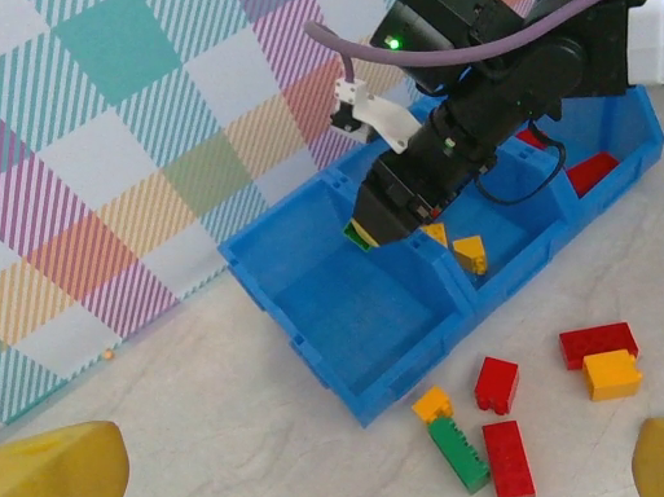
Prompt: Moving your eyes upward from the bottom of the picture, which do you hit first: the yellow brick at 610,372 or the green brick at 466,462?
Response: The green brick.

Prompt: Seen by the camera, which item is not farther left, the green brick at 466,462 or the yellow brick at 610,372?
Response: The yellow brick.

Prompt: If a pointer landed on the green brick at 466,462 when it was meant for the yellow brick at 610,372, which direction would correct it, left or right?
Response: Right.

